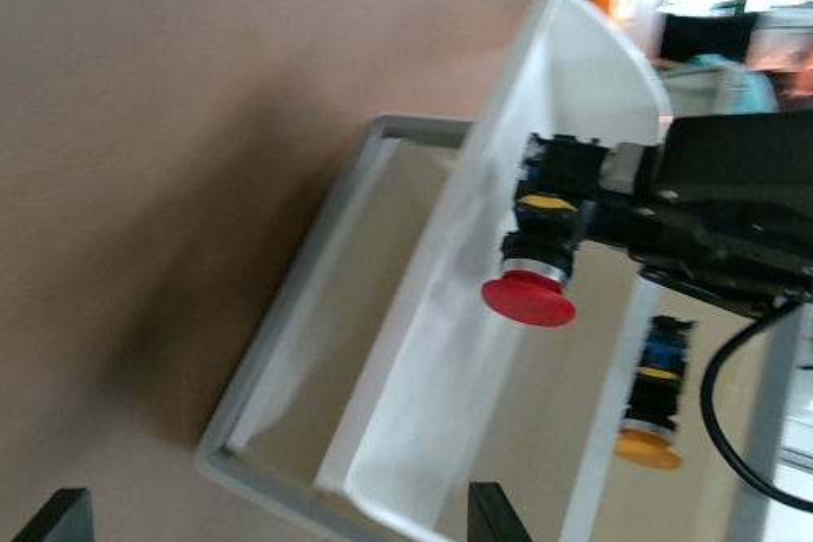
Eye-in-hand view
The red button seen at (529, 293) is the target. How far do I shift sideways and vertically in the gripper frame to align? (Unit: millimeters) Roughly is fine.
right: 95 mm; up: 39 mm
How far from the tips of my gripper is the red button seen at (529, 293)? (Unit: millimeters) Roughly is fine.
144 mm
